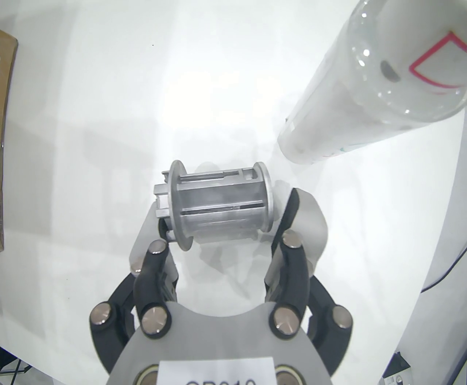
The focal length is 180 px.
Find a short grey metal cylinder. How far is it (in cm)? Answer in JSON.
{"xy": [211, 205], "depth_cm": 10.5}
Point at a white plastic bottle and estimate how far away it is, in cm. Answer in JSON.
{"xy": [370, 103], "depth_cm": 4.9}
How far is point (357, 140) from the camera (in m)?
0.069
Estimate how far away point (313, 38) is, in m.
0.120
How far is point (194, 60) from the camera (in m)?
0.131
